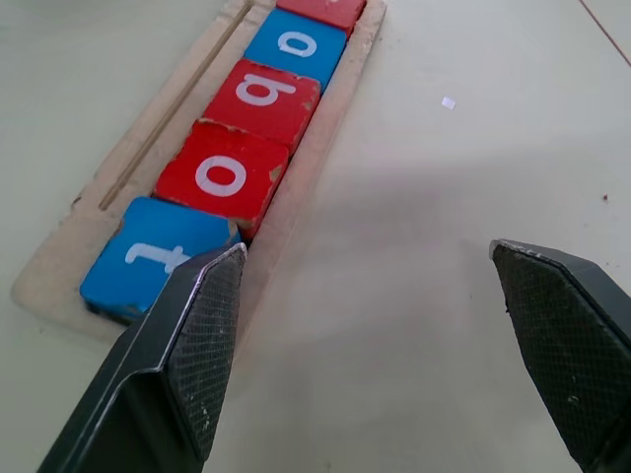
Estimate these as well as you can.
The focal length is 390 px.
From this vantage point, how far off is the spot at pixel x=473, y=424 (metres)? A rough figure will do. 0.10
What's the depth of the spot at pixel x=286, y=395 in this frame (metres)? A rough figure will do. 0.10
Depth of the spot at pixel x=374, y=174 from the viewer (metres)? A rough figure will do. 0.14
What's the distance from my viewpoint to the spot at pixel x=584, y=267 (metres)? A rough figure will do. 0.07
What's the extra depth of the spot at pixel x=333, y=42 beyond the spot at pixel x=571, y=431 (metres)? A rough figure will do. 0.08
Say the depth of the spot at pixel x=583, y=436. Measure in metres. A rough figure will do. 0.07
